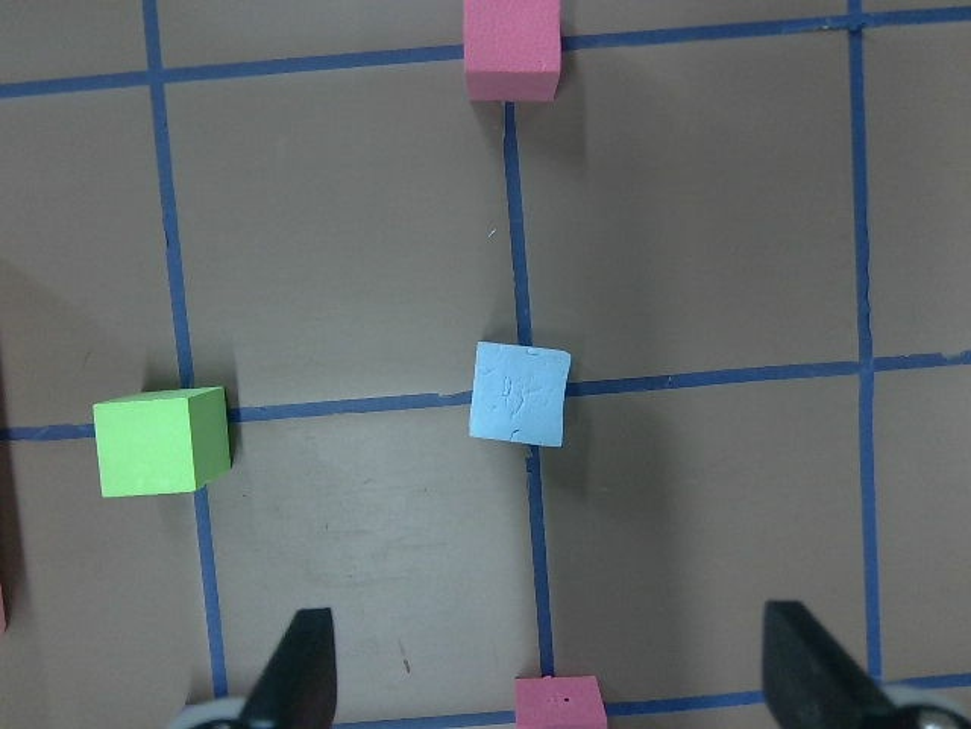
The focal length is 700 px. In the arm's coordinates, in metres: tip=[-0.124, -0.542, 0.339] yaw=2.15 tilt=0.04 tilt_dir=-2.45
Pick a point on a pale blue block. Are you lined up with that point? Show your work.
Pale blue block: pixel (521, 380)
Going straight down, the gripper lands at: (511, 423)
Gap right in the image ≈ 0.006 m
Gap up in the image ≈ 0.028 m
Image right, in the arm's axes = (cos(yaw), sin(yaw)) = (cos(2.15), sin(2.15)) = (-0.547, 0.837)
Image up, in the arm's axes = (-sin(yaw), cos(yaw)) = (-0.837, -0.547)
Move = gap right × image right + gap up × image up = 0.006 × (-0.547, 0.837) + 0.028 × (-0.837, -0.547) = (-0.027, -0.010) m
Goal = tip + move = (-0.124, -0.542) + (-0.027, -0.010) = (-0.151, -0.552) m
Length of the move = √((-0.027)² + (-0.010)²) = 0.029 m
Lined up (within 0.02 m)? 0.029 ≥ 0.02, so no
